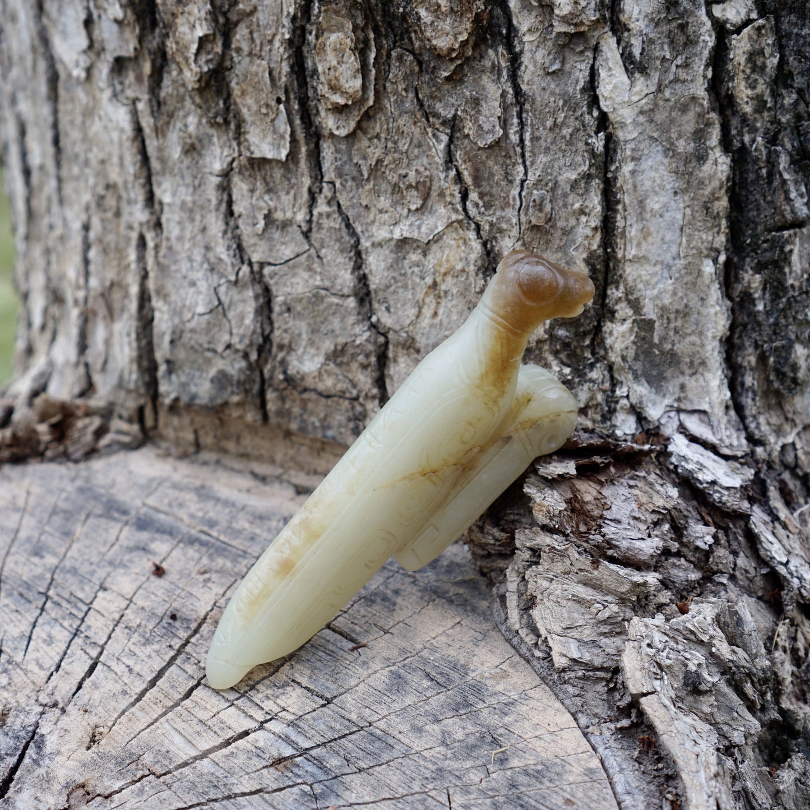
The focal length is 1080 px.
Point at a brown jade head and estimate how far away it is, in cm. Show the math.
Pixel: (536, 291)
Opposite edges: (487, 290), (593, 292)
Size in the image = sqrt((593 - 487)^2 + (292 - 290)^2) = 106 px
Physical size: about 2.0 cm
Distance from the camera = focal length * physical size / size in the image = 1080 * 2.0 / 106 = 20.4 cm
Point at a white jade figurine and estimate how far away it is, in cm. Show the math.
Pixel: (413, 471)
Opposite edges: (216, 688), (588, 279)
Size in the image = sqrt((588 - 216)^2 + (688 - 279)^2) = 553 px
Physical size: about 10.7 cm
Distance from the camera = focal length * physical size / size in the image = 1080 * 10.7 / 553 = 20.9 cm
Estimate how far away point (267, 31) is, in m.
0.230
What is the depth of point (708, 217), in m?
0.215
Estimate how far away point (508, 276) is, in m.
0.201
